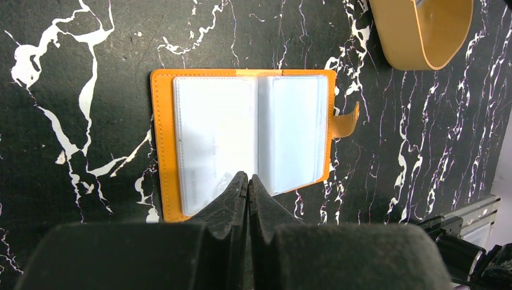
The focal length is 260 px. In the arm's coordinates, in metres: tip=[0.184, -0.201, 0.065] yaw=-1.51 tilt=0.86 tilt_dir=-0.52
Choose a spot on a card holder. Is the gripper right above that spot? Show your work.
Card holder: at (217, 133)
Going straight down, the gripper lands at: (215, 162)
Offset right in the picture ≈ 0.002 m
Offset up in the picture ≈ 0.021 m
Picture right, in the arm's axes = (cos(yaw), sin(yaw)) = (cos(-1.51), sin(-1.51)) = (0.061, -0.998)
Picture up, in the arm's axes = (-sin(yaw), cos(yaw)) = (0.998, 0.061)
Move = offset right · picture right + offset up · picture up = 0.002 · (0.061, -0.998) + 0.021 · (0.998, 0.061) = (0.021, -0.001) m
Goal = tip + move = (0.184, -0.201) + (0.021, -0.001) = (0.205, -0.202) m
Distance to move = √(0.021² + (-0.001)²) = 0.021 m
Lined up (within 0.02 m)? 0.021 ≥ 0.02, so no
